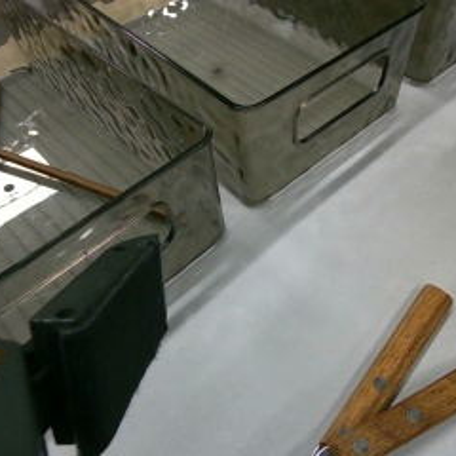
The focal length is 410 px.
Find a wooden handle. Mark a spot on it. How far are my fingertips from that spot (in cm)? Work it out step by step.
Where the fingertips would meet: pixel (319, 255), depth ≈ 11.4 cm
Wooden handle: pixel (379, 386), depth ≈ 18.4 cm
Ahead = object depth - fingertip depth = 18.4 - 11.4 = 7.0 cm
Right of the fingertips ≈ 3.3 cm
Down from the fingertips ≈ 6.3 cm
Straight-line distance = sqrt(ahead^2 + right^2 + down^2) = sqrt(7.0^2 + 3.3^2 + 6.3^2) = 10.0 cm
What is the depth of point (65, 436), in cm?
6.7
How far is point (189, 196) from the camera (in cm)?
19.6
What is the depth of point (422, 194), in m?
0.264
